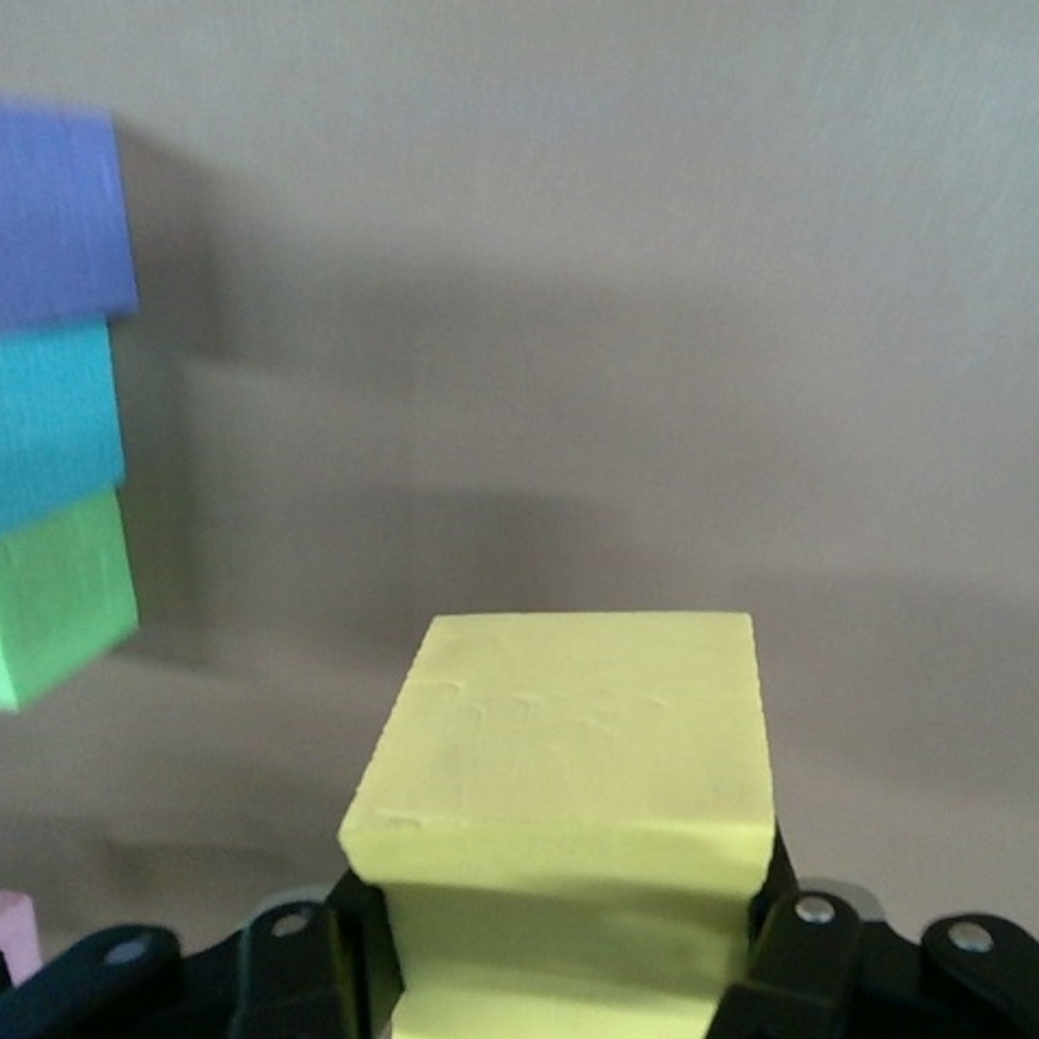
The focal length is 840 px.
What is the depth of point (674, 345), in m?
0.261
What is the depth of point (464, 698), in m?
0.148
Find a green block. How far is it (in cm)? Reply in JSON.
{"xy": [40, 596], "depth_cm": 27.6}
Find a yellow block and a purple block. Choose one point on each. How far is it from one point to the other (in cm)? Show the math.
Yellow block: pixel (559, 821), depth ≈ 11.8 cm
Purple block: pixel (35, 226), depth ≈ 23.5 cm
Difference across the image ≈ 20.4 cm
Depth difference = 23.5 − 11.8 = 11.7 cm
Straight-line distance = √(difference across the image² + depth difference²) = √(20.4² + 11.7²) = 23.5 cm
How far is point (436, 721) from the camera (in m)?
0.141
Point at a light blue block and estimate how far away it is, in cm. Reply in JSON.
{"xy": [31, 421], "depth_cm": 25.8}
